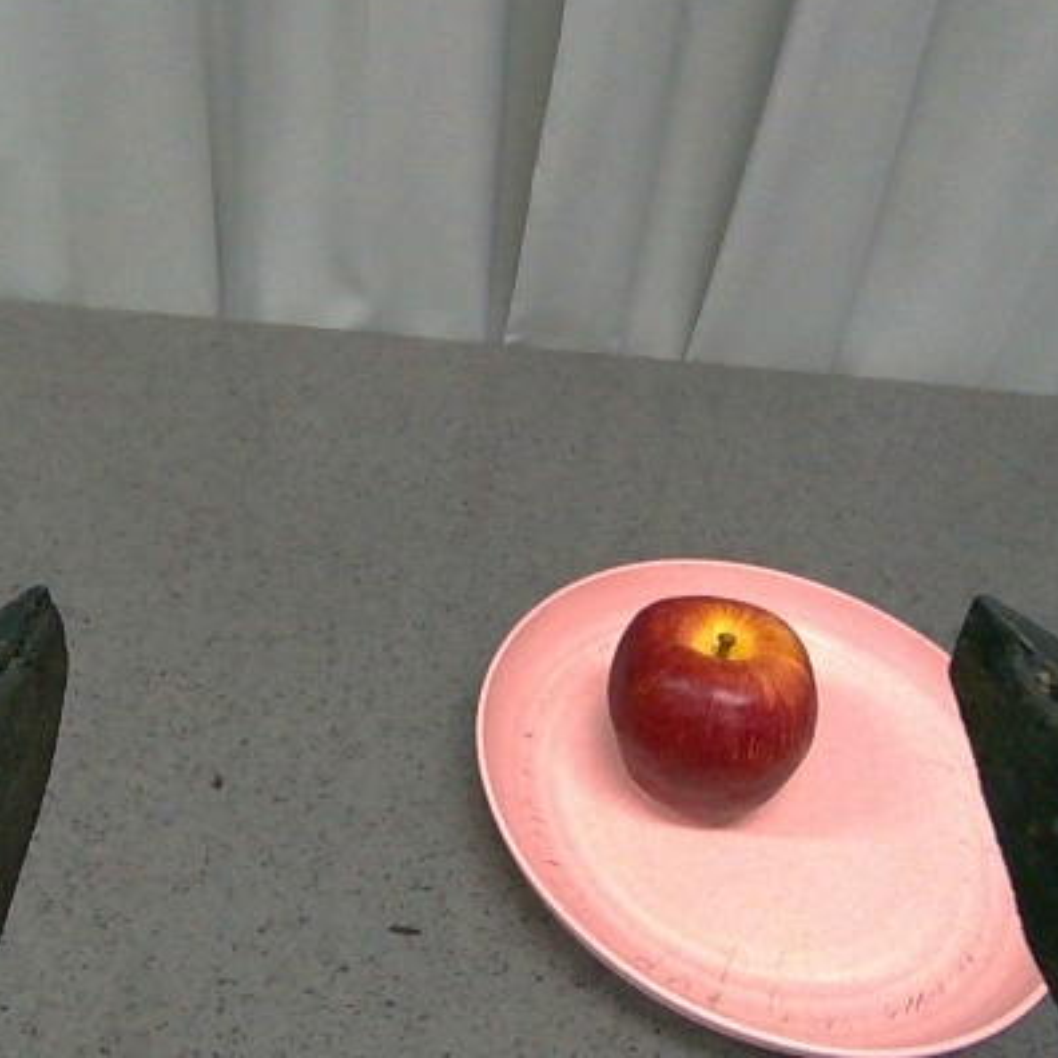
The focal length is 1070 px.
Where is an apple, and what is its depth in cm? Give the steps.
Location: (712, 701)
Opposite edges: (712, 597), (712, 816)
Apparent span = 816 - 597 = 219 px
Physical span ≈ 8.2 cm
Depth = focal length × physical span / apparent span = 1070 × 8.2 / 219 = 40.1 cm
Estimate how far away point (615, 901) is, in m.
0.384
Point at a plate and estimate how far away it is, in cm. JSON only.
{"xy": [832, 912], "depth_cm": 38.6}
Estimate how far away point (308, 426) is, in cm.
64.6
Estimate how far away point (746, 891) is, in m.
0.391
